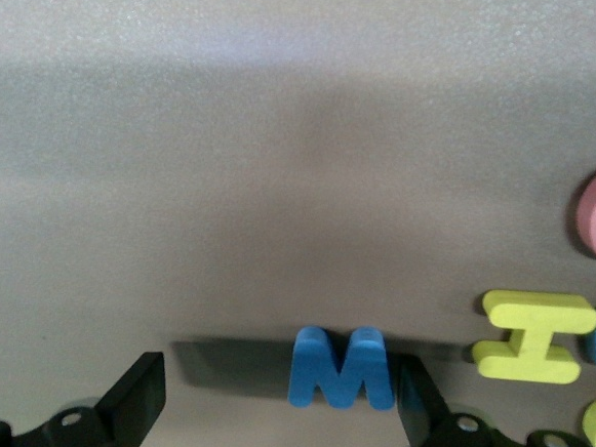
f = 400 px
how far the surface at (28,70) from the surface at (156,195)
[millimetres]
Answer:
about 51 mm
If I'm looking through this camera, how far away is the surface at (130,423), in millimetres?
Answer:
about 124 mm
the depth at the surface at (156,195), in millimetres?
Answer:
about 130 mm
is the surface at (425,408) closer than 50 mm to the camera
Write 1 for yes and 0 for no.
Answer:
0
